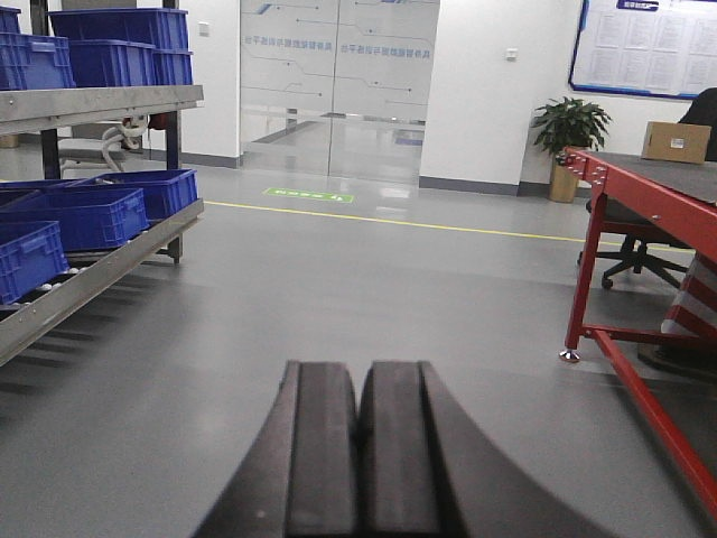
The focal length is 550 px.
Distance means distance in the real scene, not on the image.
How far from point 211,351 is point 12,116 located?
1035 millimetres

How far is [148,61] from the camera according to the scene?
2058 millimetres

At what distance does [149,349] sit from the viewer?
79.50 inches

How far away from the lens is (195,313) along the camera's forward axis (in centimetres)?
233.6

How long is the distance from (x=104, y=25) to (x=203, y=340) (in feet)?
4.33

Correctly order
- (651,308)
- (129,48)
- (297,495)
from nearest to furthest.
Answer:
(297,495)
(129,48)
(651,308)

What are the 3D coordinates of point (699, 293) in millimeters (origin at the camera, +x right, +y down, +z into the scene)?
(1308, 160, 2153)

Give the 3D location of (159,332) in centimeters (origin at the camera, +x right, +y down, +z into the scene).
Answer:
(-78.7, 31.5, 215.3)

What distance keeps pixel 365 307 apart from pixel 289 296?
364 millimetres

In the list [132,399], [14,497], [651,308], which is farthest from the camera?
[651,308]

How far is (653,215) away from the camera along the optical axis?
64.52 inches

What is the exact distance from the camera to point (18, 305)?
1.48 m

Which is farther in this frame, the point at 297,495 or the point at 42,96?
the point at 42,96

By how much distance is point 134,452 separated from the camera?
1505 millimetres

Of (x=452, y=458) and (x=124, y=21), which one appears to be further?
(x=124, y=21)

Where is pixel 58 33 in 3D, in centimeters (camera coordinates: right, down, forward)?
(-120.3, -87.1, 219.6)

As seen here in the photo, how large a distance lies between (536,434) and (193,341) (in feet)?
4.15

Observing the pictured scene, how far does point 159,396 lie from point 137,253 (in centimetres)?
56.8

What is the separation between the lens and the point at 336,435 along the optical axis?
0.09 metres

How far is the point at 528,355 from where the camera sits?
7.219 feet

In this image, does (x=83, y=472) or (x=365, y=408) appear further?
(x=83, y=472)

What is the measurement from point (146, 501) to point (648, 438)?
147.2 cm

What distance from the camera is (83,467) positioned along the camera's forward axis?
143.6cm
